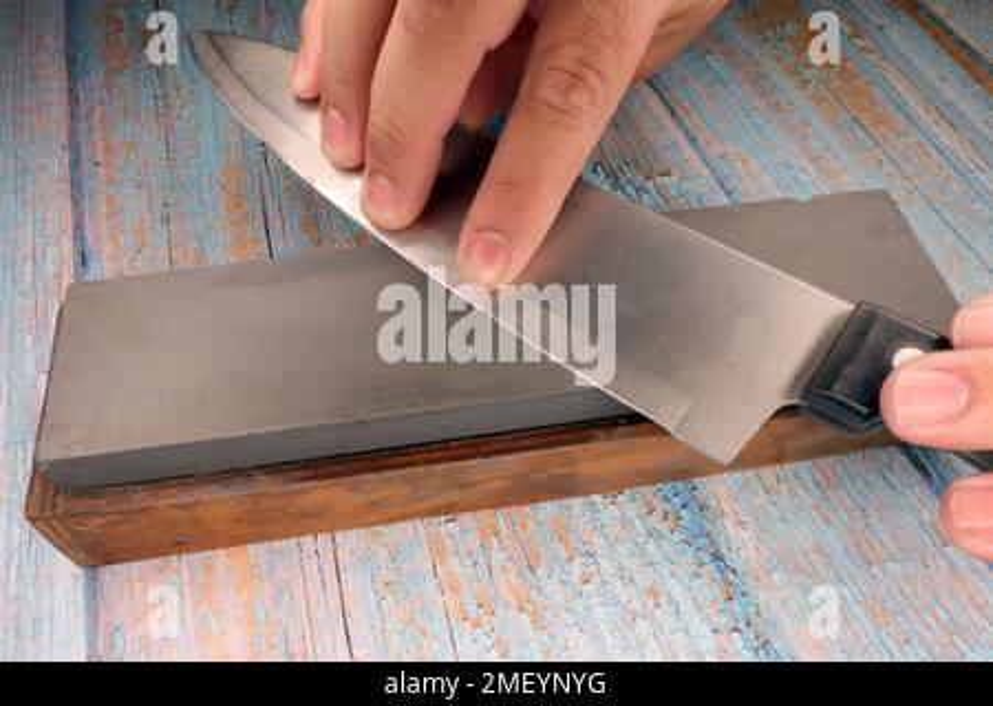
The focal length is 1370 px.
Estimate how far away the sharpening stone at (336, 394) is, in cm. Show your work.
Edge pixels: (46, 389), (937, 273)
Physical size ≈ 20.4 cm
Size in pixels = √((937 − 46)² + (389 − 273)²) = 899 px
Distance from the camera = focal length × physical size / size in pixels = 1370 × 20.4 / 899 = 31.1 cm
